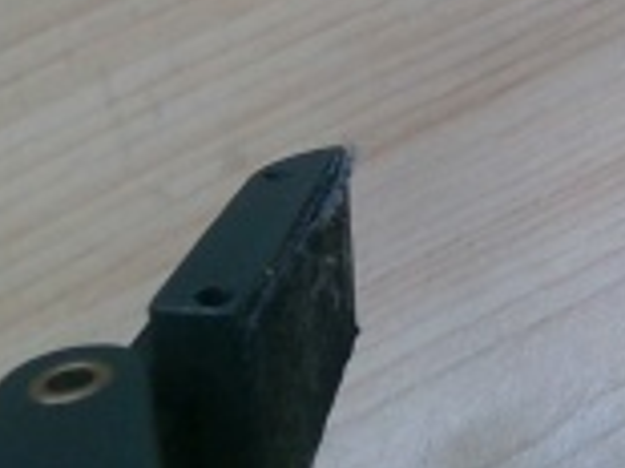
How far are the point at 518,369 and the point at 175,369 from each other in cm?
9.5

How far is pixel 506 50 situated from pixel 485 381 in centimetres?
7.4

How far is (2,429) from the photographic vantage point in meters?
0.07

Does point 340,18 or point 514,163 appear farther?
point 340,18

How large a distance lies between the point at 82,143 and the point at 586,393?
4.79 inches

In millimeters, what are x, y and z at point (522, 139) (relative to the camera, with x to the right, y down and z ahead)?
(43, -19, 176)

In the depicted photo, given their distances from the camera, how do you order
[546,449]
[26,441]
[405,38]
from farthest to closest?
[405,38] > [546,449] > [26,441]

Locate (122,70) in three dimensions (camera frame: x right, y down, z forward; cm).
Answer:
(-4.2, -3.8, 21.3)

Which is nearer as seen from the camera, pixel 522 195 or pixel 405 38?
pixel 522 195

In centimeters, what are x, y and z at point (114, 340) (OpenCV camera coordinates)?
(-3.6, 2.0, 18.2)

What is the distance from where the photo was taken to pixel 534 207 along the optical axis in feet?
0.56

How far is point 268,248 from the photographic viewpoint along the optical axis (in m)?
0.08

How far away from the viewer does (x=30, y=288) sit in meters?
0.19

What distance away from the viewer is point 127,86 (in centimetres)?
21.0

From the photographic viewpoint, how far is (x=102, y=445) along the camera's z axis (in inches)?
2.61

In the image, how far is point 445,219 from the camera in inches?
6.82

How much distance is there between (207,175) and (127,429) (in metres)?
0.13

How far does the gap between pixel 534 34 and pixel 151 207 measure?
0.296 ft

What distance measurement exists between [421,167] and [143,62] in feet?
0.24

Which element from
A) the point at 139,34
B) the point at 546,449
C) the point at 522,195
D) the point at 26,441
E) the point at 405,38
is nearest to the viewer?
the point at 26,441

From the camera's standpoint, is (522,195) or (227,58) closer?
(522,195)

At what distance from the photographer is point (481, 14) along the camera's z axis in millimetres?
193

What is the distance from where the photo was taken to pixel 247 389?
7.5cm
